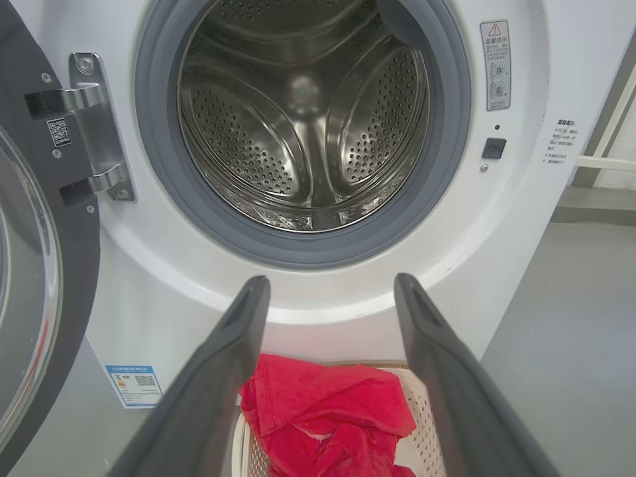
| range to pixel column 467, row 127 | 324 millimeters |
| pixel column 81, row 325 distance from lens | 285 millimeters |
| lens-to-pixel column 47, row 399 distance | 267 millimeters |
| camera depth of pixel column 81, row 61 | 284 millimeters |
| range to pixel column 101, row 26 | 279 millimeters |
